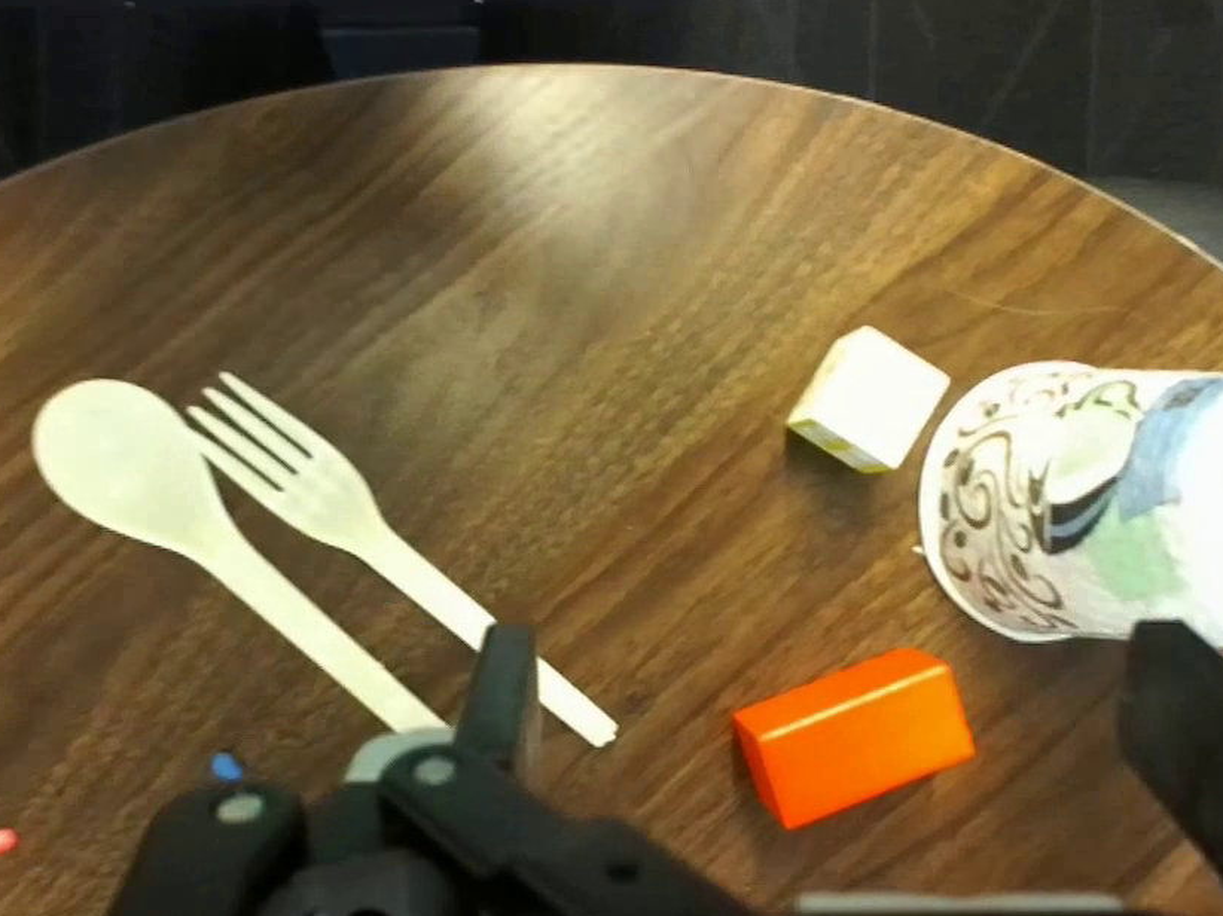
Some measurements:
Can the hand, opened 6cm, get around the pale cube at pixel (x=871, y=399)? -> Yes
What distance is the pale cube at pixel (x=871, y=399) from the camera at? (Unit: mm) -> 300mm
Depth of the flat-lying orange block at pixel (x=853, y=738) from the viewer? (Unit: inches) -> 12.1in
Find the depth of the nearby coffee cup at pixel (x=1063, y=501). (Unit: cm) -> 27.5cm
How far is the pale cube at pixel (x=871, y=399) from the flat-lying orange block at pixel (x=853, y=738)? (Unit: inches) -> 3.7in
